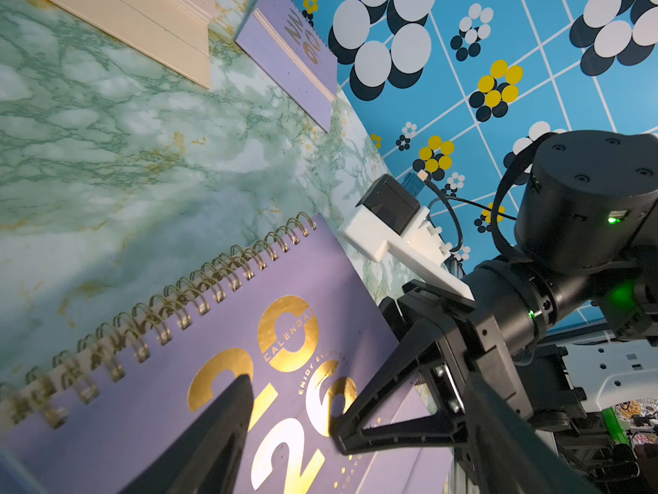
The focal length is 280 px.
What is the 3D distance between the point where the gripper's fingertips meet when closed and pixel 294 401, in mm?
75

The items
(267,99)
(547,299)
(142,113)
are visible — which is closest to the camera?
(547,299)

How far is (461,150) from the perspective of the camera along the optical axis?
22.19 inches

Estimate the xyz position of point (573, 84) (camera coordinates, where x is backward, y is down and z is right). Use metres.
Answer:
(-0.435, -0.267, 0.430)

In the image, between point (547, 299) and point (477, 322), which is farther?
point (547, 299)

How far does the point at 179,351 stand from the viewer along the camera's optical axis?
0.150 metres

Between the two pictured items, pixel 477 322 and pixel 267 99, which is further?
pixel 267 99

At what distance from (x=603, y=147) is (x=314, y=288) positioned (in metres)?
0.184

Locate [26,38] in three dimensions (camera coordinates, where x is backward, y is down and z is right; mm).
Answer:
(-170, -113, -174)

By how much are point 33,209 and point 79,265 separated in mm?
32

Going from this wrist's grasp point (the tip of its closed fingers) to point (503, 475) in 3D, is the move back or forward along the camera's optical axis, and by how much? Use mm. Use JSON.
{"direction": "back", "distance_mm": 21}

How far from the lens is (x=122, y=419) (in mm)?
131

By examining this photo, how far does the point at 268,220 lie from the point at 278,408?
5.98 inches

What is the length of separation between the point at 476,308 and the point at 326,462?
0.119m

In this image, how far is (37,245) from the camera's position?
0.144 m

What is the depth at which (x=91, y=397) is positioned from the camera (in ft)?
0.421

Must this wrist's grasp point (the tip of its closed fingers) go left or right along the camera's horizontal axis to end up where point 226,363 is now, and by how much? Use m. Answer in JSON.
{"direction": "left", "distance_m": 0.063}

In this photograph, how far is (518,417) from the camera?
7.2 cm

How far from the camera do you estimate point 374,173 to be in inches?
19.56

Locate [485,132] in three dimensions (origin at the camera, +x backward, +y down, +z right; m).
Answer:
(-0.529, -0.220, 0.320)

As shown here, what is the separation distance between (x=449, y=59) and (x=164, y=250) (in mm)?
576

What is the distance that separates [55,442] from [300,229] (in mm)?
139

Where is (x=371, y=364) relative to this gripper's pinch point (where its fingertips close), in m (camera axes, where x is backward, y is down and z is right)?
(-0.095, 0.030, 0.021)

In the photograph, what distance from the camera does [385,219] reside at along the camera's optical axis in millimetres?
162

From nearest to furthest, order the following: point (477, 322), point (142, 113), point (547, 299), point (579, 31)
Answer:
point (477, 322) → point (547, 299) → point (142, 113) → point (579, 31)

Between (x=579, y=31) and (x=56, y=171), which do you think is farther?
(x=579, y=31)

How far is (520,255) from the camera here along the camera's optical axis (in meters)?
0.183
